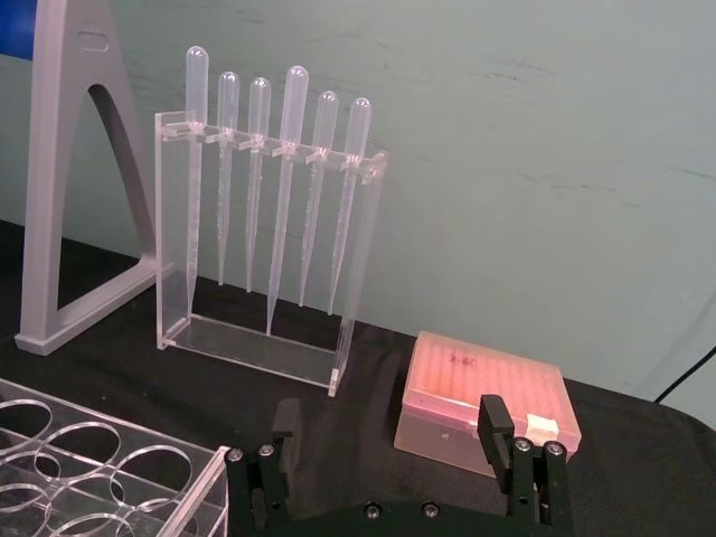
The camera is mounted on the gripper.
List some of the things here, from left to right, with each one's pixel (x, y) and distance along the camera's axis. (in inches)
gray plastic stand: [77, 50]; 11.8 in
clear acrylic pipette stand: [181, 185]; 13.1 in
clear plastic transfer pipette: [197, 62]; 11.4 in
clear plastic transfer pipette: [228, 85]; 11.5 in
clear plastic transfer pipette: [260, 96]; 11.4 in
clear plastic transfer pipette: [297, 85]; 11.1 in
clear plastic transfer pipette: [328, 105]; 11.2 in
clear plastic transfer pipette: [360, 110]; 11.0 in
pink pipette tip box: [448, 378]; 12.5 in

